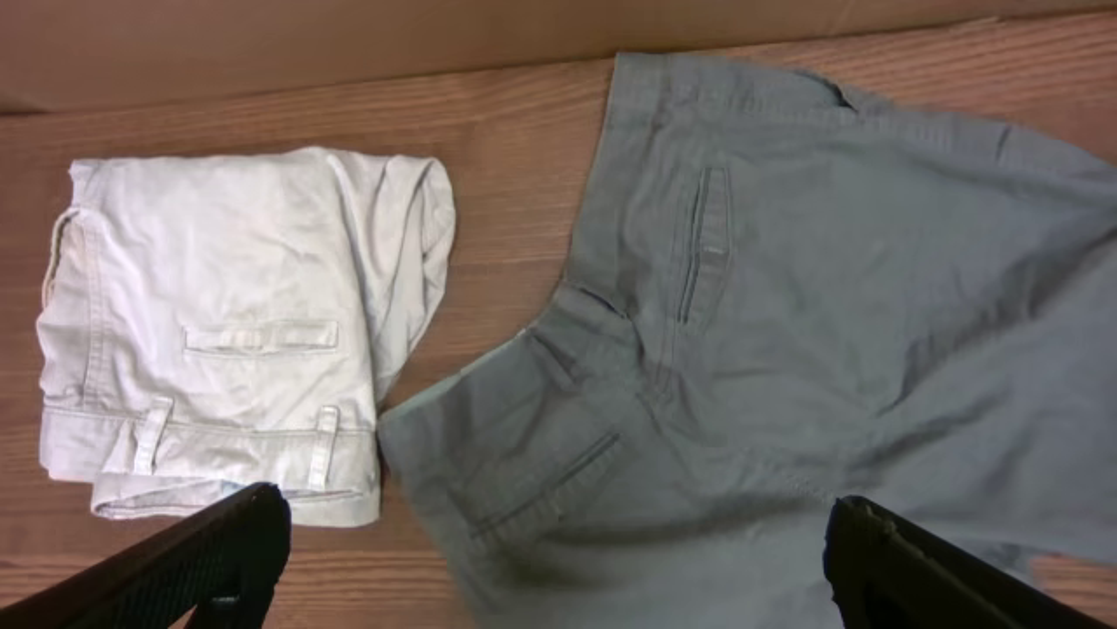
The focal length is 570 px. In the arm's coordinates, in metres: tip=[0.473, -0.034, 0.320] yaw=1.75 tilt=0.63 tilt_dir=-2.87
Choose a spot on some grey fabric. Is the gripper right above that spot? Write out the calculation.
Grey fabric: pixel (821, 334)
Where the gripper would land: (589, 440)
Gap right in the picture ~ 0.168 m
Gap up in the picture ~ 0.077 m
Picture right, in the arm's axes = (cos(yaw), sin(yaw)) = (cos(1.75), sin(1.75)) = (-0.178, 0.984)
Picture up, in the arm's axes = (-sin(yaw), cos(yaw)) = (-0.984, -0.178)
Move = gap right * picture right + gap up * picture up = 0.168 * (-0.178, 0.984) + 0.077 * (-0.984, -0.178) = (-0.106, 0.152) m
Goal = tip + move = (0.473, -0.034) + (-0.106, 0.152) = (0.367, 0.118) m
Distance to move = sqrt((-0.106)**2 + 0.152**2) = 0.185 m
Lined up (within 0.02 m)? 0.185 >= 0.02, so no
